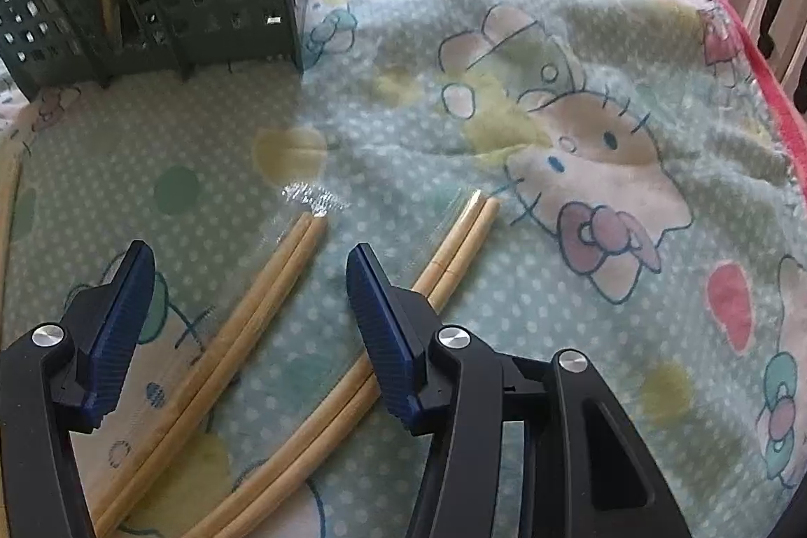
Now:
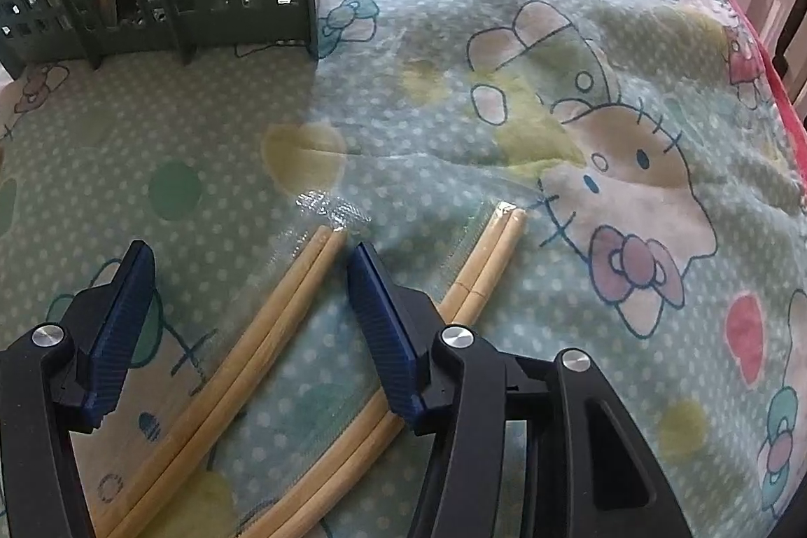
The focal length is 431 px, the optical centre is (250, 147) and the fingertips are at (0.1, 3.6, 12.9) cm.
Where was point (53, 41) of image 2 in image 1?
[64, 65]
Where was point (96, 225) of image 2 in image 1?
[107, 224]
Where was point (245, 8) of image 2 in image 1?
[235, 28]
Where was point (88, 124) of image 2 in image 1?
[99, 137]
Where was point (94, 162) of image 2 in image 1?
[105, 170]
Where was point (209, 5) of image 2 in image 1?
[203, 26]
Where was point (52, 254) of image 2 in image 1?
[69, 252]
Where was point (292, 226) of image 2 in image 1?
[279, 214]
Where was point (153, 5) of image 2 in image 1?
[154, 29]
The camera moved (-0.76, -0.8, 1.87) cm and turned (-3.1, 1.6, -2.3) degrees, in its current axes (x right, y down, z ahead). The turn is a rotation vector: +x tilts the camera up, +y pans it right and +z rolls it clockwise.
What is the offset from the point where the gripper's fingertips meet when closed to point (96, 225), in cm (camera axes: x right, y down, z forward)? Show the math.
In image 1: (107, 224)
Lens distortion: small
Corrected for the turn = (107, 224) rotated by (3.1, -1.6, 2.3) degrees = (92, 195)
Disparity in y = 195 − 225 = -30 px
Pixels from centre = 195 − 147 = 48 px
Depth = (focal length × move down − pixels from centre × move ahead) / disparity = (431 × (-0.8) − 48 × 1.87) / (-30) = (-344.8 − 89.76) / (-30) = -434.56 / (-30) = 14.5 cm
Right of the camera ≈ -5.5 cm
Down from the camera ≈ 2.8 cm
From the fingertips = (right, down, depth) − fingertips = (-5.5, 2.8, 14.5) − (0.1, 3.6, 12.9) = (-5.6, -0.8, 1.6) cm
Would the fingertips close on that exact spot? no
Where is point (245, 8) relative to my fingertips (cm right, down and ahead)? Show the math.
In image 1: (235, 28)
Lens distortion: small
Corrected for the turn = (235, 28) rotated by (3.1, -1.6, 2.3) degrees = (228, 2)
Disparity in x = 228 − 245 = -17 px
Pixels from centre = 228 − 250 = -22 px
Depth = (focal length × move right − pixels from centre × move ahead) / disparity = (431 × (-0.76) − (-22) × 1.87) / (-17) = (-327.56 − (-41.14)) / (-17) = -286.42 / (-17) = 16.8 cm
Right of the camera = (x − centre x) × depth / focal length = (245 − 250) × 16.8 / 431 = -0.2 cm
Down from the camera = (y − centre y) × depth / focal length = (8 − 147) × 16.8 / 431 = -5.4 cm
From the fingertips = (right, down, depth) − fingertips = (-0.2, -5.4, 16.8) − (0.1, 3.6, 12.9) = (-0.3, -9.0, 3.9) cm
Would the fingertips close on that exact spot? no
